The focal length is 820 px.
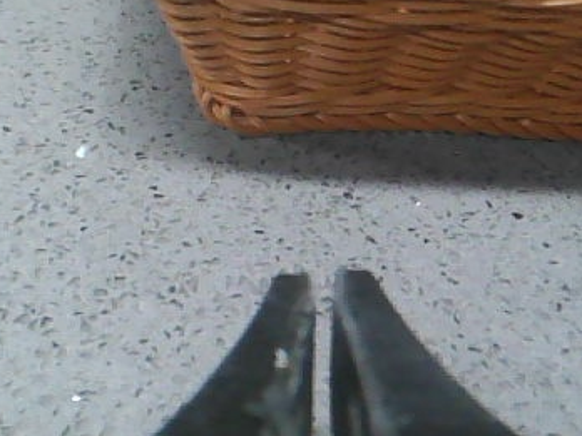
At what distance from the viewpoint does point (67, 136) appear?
0.688 feet

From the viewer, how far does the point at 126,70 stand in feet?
0.772

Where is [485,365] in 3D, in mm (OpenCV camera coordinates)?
(40, 30, 171)

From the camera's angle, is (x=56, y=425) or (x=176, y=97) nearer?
(x=56, y=425)

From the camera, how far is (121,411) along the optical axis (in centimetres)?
15.3

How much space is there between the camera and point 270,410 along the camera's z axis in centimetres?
7.7

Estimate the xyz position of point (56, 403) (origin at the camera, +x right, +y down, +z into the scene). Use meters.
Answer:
(-0.041, 0.032, 0.153)

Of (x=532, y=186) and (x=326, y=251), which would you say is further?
(x=532, y=186)

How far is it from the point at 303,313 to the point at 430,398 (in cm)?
2.4

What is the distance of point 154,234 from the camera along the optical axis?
18.7 cm

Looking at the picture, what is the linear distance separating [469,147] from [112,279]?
10.7cm

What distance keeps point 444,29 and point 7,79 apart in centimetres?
11.9

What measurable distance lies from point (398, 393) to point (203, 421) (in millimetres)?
19

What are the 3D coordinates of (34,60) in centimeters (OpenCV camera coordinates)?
(-7.2, -4.4, 23.3)

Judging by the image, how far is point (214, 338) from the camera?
168 mm

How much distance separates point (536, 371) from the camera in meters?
0.172

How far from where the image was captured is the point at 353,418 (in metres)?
0.089

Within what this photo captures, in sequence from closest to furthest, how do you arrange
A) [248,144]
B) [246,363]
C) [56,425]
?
1. [246,363]
2. [56,425]
3. [248,144]

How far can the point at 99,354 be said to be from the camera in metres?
0.161

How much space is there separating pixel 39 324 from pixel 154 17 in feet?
0.420

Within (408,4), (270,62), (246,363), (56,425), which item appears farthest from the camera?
(270,62)

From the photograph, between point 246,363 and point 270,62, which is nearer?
point 246,363

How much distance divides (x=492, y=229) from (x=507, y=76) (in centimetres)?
4.0
